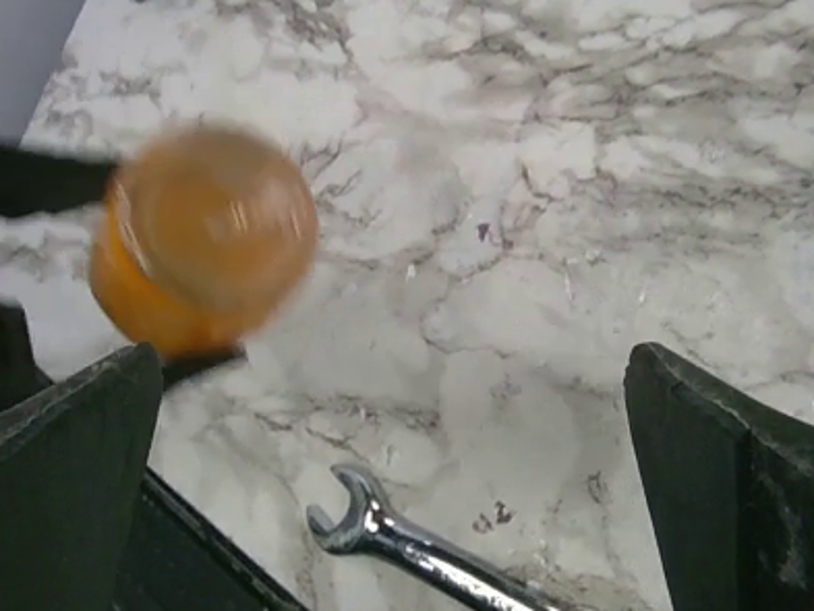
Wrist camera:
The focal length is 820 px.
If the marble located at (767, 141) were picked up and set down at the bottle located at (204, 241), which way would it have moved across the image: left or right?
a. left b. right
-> a. left
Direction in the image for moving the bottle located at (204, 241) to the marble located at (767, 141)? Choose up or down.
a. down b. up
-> b. up
